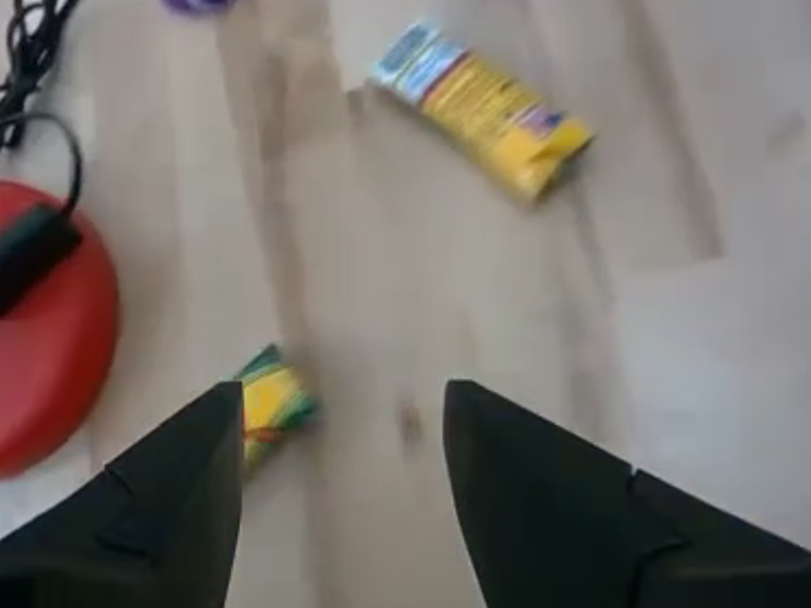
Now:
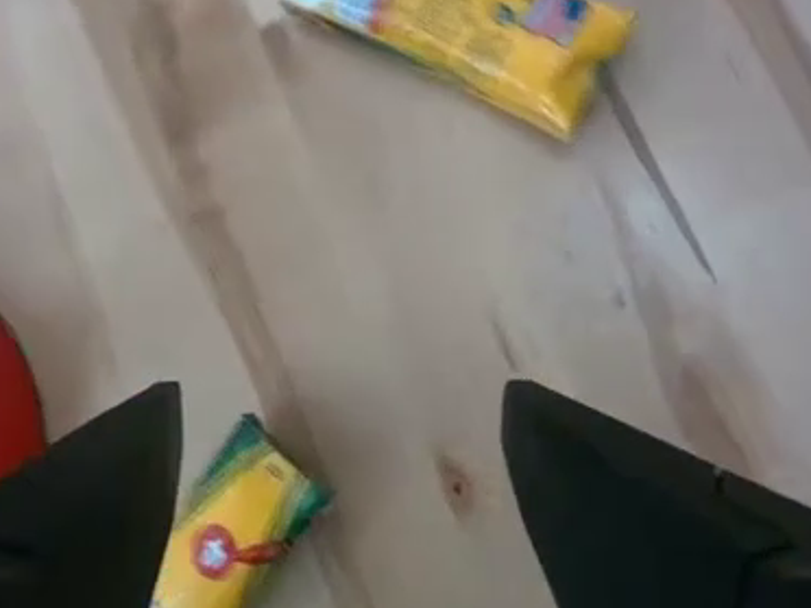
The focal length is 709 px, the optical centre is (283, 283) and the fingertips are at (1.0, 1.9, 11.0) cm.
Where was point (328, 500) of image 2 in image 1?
[314, 410]
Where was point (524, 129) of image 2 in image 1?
[506, 193]
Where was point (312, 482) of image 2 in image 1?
[307, 395]
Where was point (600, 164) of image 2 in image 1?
[552, 225]
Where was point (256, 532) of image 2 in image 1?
[263, 418]
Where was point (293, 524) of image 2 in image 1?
[287, 419]
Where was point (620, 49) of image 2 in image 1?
[580, 150]
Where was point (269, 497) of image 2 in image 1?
[274, 398]
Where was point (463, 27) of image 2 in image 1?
[477, 116]
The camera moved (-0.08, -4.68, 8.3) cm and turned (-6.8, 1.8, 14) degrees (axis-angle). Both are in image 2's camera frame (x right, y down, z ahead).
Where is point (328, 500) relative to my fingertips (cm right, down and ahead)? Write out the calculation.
Same point in image 1: (314, 410)
Lens distortion: small
Without the rotation = (314, 410) rotated by (6.8, -1.8, -14) degrees = (311, 317)
Shift in y = 317 - 500 = -183 px
Pixels from centre = 317 - 283 = 34 px
Depth = (focal length * move down - pixels from centre * move ahead) / shift = (709 * (-4.68) - 34 * 8.3) / (-183) = (-3318.12 - 282.2) / (-183) = -3600.32 / (-183) = 19.7 cm
Right of the camera = (x - centre x) * depth / focal length = (328 - 283) * 19.7 / 709 = 1.3 cm
Down from the camera = (y - centre y) * depth / focal length = (500 - 283) * 19.7 / 709 = 6.0 cm
From the fingertips = (right, down, depth) - fingertips = (1.3, 6.0, 19.7) - (1.0, 1.9, 11.0) = (0.3, 4.1, 8.7) cm
Would closing now pinch that exact spot? no
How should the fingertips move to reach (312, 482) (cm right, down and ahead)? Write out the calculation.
Same point in image 1: (307, 395)
Lens distortion: small
Without the rotation = (307, 395) rotated by (6.8, -1.8, -14) degrees = (301, 304)
Shift in y = 304 - 482 = -178 px
Pixels from centre = 304 - 283 = 21 px
Depth = (focal length * move down - pixels from centre * move ahead) / shift = (709 * (-4.68) - 21 * 8.3) / (-178) = (-3318.12 - 174.3) / (-178) = -3492.42 / (-178) = 19.6 cm
Right of the camera = (x - centre x) * depth / focal length = (312 - 283) * 19.6 / 709 = 0.8 cm
Down from the camera = (y - centre y) * depth / focal length = (482 - 283) * 19.6 / 709 = 5.5 cm
From the fingertips = (right, down, depth) - fingertips = (0.8, 5.5, 19.6) - (1.0, 1.9, 11.0) = (-0.2, 3.6, 8.6) cm
Would closing now pinch that exact spot? no
